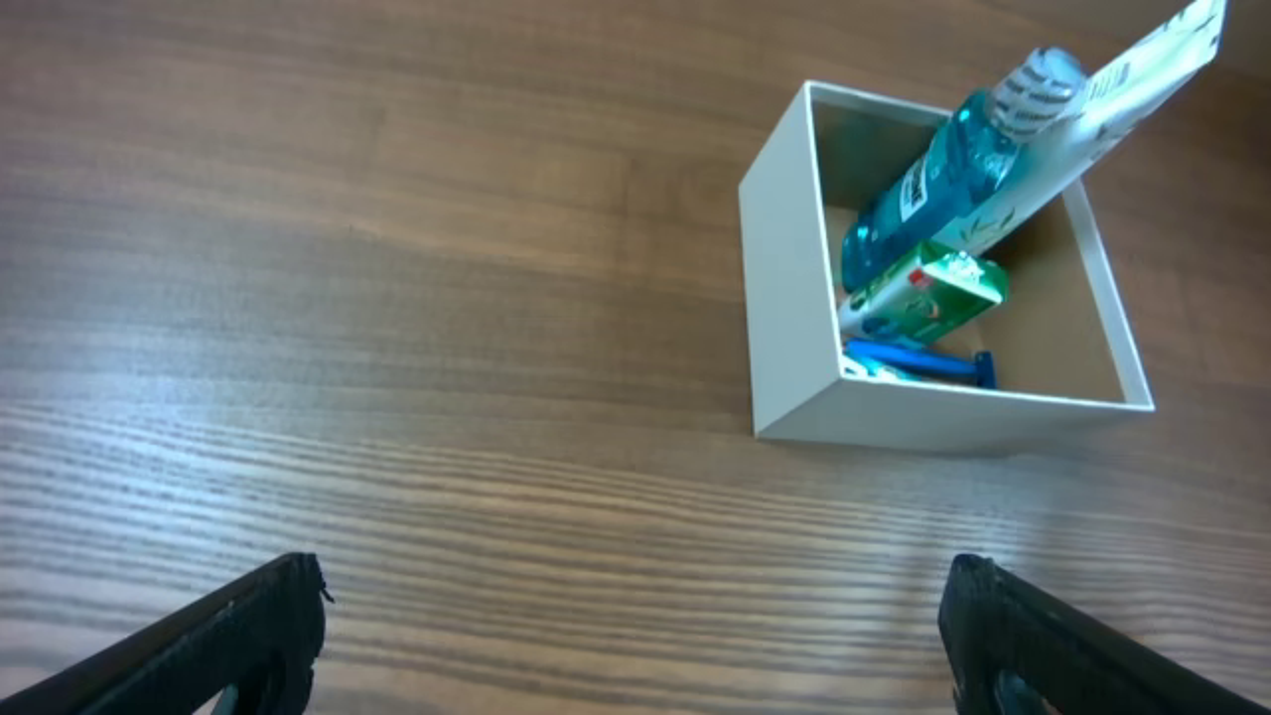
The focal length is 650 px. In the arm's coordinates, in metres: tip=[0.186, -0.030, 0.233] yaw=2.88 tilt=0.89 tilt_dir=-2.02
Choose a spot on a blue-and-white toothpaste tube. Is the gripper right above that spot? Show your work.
Blue-and-white toothpaste tube: at (1154, 68)
Going straight down, the gripper lands at: (514, 623)
Error right in the image: about 0.264 m
Error up in the image: about 0.241 m
Image right, in the arm's axes = (cos(yaw), sin(yaw)) = (cos(2.88), sin(2.88)) = (-0.966, 0.259)
Image up, in the arm's axes = (-sin(yaw), cos(yaw)) = (-0.259, -0.966)
Move = error right * image right + error up * image up = 0.264 * (-0.966, 0.259) + 0.241 * (-0.259, -0.966) = (-0.317, -0.164) m
New position = tip + move = (0.186, -0.030) + (-0.317, -0.164) = (-0.131, -0.194) m
Distance to move = sqrt((-0.317)^2 + (-0.164)^2) = 0.357 m
Lined up (within 0.02 m)? 0.357 >= 0.02, so no
